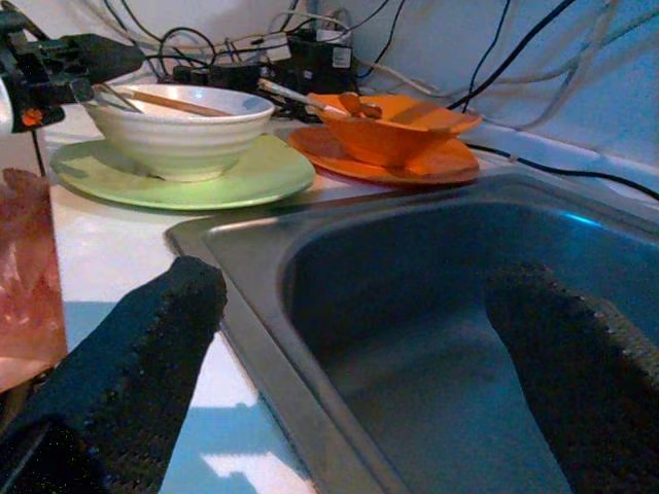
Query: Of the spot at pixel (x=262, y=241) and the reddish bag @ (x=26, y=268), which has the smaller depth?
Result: The spot at pixel (x=262, y=241).
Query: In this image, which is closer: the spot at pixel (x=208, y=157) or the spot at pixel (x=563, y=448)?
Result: The spot at pixel (x=563, y=448).
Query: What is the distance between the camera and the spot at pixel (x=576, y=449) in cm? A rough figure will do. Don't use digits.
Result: Seven centimetres.
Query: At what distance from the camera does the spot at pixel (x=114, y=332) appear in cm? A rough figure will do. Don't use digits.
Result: Seven centimetres.
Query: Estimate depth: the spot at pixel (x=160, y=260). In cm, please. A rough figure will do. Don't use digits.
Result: Twenty-seven centimetres.
